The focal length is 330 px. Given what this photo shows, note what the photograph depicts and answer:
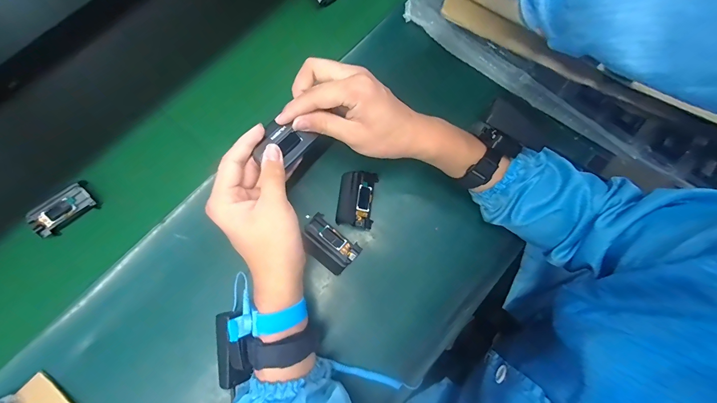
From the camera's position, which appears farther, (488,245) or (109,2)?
(109,2)

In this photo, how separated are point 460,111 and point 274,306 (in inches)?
14.21

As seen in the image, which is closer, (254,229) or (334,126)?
(254,229)

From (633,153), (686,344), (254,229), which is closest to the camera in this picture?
(686,344)

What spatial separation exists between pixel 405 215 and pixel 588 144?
0.278 metres

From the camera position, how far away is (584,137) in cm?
45.1

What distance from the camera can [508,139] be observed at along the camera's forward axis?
346 millimetres

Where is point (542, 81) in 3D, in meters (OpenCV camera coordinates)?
(0.249, -0.163, 0.442)

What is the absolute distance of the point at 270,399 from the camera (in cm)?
29.4

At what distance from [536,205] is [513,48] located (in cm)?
19.1

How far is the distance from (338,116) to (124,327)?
0.346 meters

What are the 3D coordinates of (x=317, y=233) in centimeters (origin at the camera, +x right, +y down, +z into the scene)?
(-4.9, 3.8, 39.1)

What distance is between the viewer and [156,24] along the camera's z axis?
0.639m

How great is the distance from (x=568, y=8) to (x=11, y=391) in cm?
65.1

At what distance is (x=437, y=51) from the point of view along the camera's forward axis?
1.528ft

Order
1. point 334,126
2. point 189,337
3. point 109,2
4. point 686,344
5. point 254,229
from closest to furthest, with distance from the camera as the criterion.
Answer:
point 686,344 < point 254,229 < point 334,126 < point 189,337 < point 109,2

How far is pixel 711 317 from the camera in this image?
22.2 centimetres

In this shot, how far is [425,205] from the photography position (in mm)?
425

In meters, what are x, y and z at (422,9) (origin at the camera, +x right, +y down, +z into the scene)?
(0.092, -0.276, 0.468)

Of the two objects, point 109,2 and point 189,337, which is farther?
point 109,2

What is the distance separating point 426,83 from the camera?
1.554 feet

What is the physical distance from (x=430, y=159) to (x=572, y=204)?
161 millimetres

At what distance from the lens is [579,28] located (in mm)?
255
